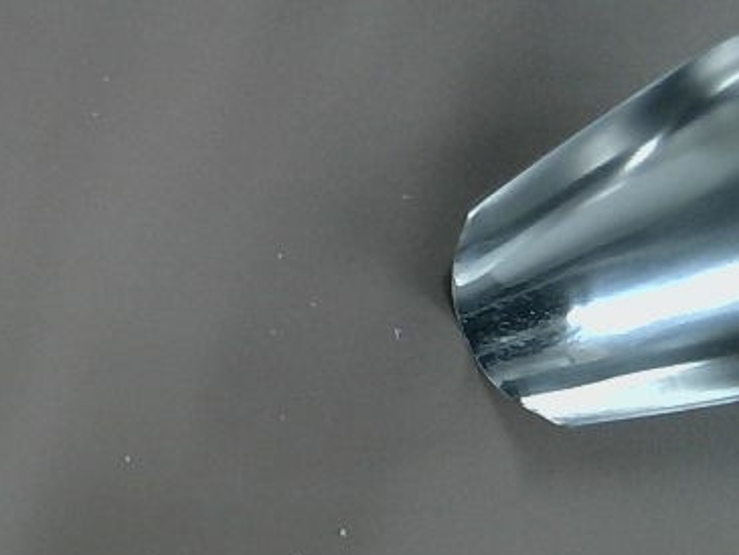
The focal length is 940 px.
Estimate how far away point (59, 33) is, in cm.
31.4
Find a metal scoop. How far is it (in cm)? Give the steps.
Position in the image: (699, 252)
Endpoints: (665, 77), (719, 401)
Size in the image = √((719 − 665)² + (401 − 77)²) = 328 px
Real size ≈ 9.4 cm
Distance = focal length × real size / size in the image = 940 × 9.4 / 328 = 26.9 cm
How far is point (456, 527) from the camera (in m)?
0.283
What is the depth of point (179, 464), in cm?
29.4
